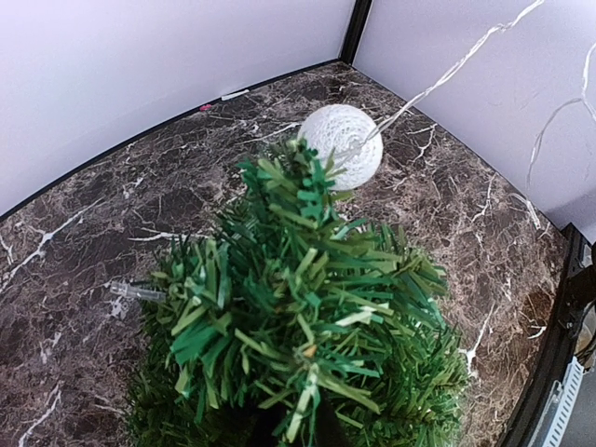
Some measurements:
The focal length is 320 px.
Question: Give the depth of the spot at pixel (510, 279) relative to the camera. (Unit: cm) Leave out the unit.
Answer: 43.6

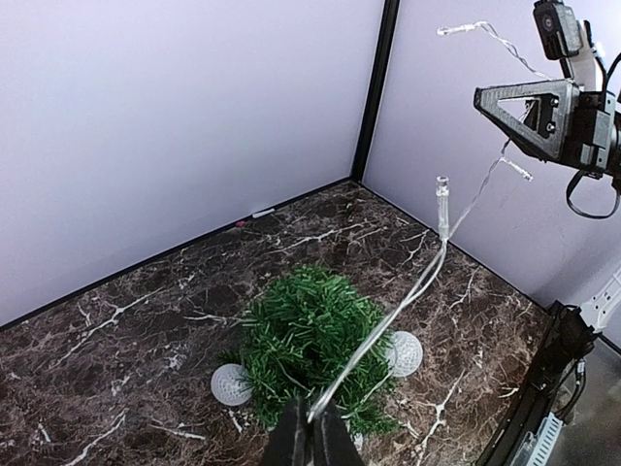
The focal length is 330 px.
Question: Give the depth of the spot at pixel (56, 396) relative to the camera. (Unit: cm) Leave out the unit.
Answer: 40.0

